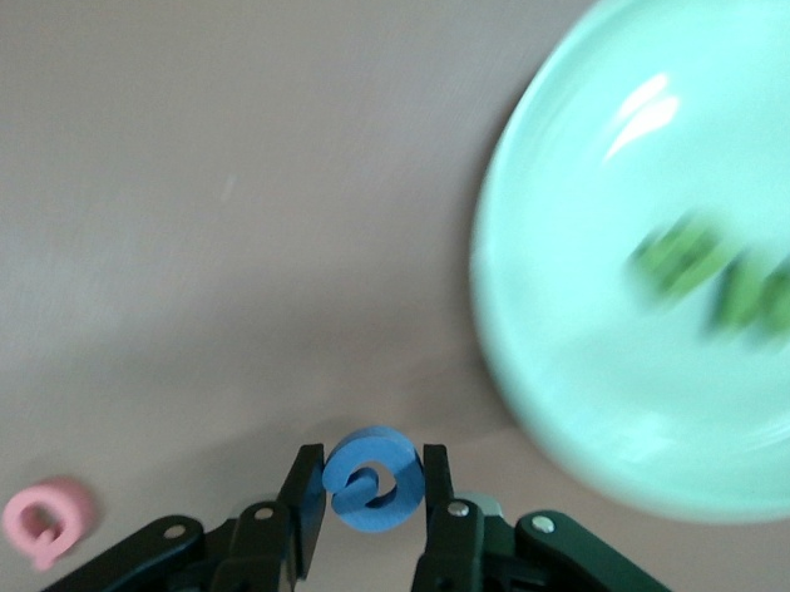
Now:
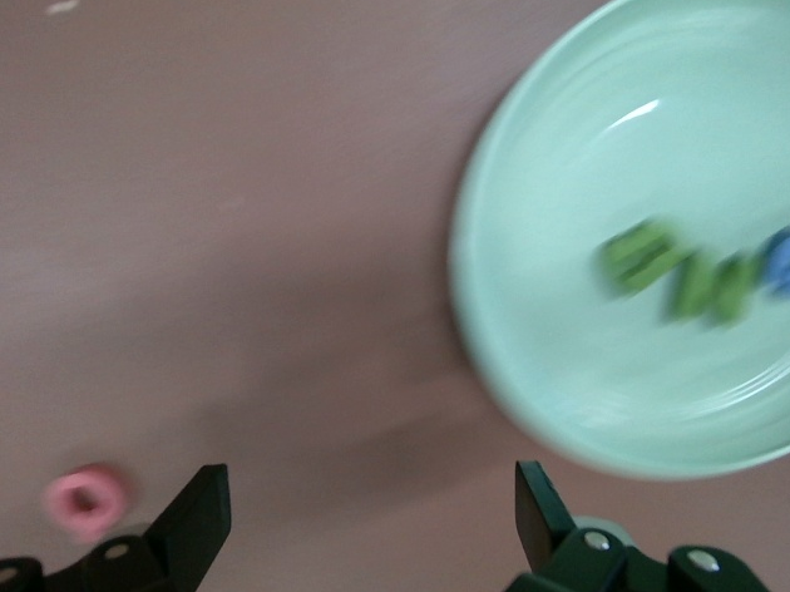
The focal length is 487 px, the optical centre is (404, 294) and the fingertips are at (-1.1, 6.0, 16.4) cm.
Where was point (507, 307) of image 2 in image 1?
[533, 319]
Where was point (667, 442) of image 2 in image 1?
[719, 475]
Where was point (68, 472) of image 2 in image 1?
[31, 485]
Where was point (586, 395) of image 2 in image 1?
[624, 420]
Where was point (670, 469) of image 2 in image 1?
[727, 507]
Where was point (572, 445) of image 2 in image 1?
[614, 476]
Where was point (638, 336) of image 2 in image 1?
[679, 354]
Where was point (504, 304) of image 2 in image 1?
[530, 315]
